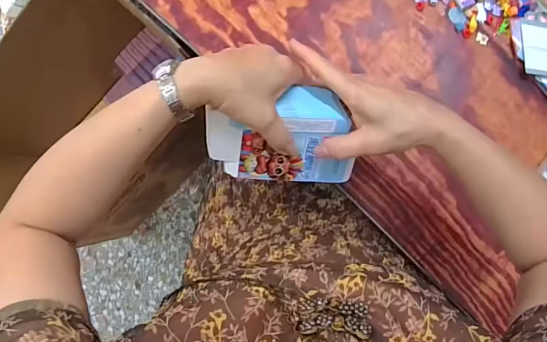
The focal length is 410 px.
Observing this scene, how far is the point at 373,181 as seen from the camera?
1.763 ft

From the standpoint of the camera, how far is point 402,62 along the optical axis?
53.2 cm

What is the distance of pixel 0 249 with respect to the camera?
257 millimetres

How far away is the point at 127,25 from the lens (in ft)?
3.096

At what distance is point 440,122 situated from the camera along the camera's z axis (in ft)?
1.109

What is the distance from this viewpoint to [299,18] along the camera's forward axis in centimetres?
54.7

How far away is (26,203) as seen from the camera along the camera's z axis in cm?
27.3

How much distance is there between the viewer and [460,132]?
33.6 centimetres

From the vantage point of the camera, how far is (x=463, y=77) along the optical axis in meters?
0.523

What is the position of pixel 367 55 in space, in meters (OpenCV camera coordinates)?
(0.132, -0.154, 0.534)

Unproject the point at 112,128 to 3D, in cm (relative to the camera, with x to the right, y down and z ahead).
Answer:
(-12.2, -3.1, 29.4)

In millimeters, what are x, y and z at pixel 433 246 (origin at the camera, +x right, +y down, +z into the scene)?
(221, 109, 528)
